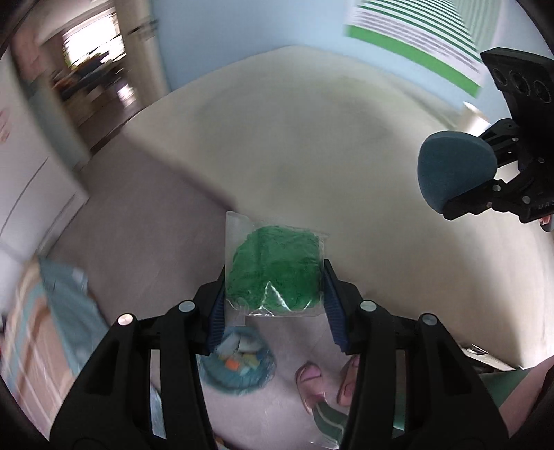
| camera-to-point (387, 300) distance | 16 cm |
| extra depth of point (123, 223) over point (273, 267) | 88 cm |
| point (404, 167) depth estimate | 25 cm |
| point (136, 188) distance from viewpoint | 111 cm |
